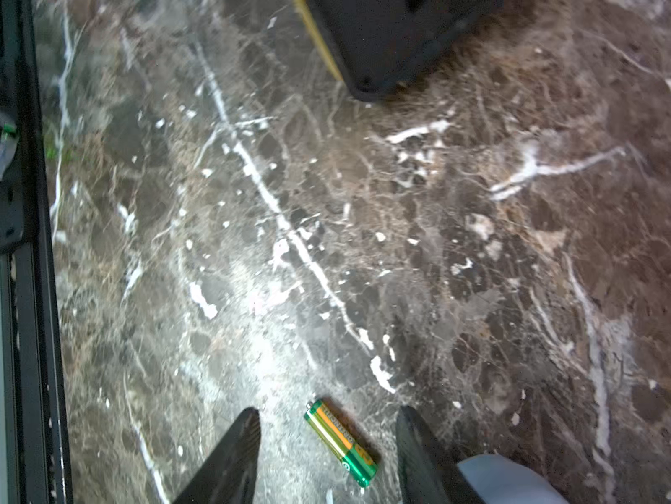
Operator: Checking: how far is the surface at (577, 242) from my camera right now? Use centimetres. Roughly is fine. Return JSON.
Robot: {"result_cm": 16}
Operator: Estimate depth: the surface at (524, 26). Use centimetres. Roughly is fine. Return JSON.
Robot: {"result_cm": 19}
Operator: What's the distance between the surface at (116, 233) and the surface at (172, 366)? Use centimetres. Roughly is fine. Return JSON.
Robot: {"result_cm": 12}
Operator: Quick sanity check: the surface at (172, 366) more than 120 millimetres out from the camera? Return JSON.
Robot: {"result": true}
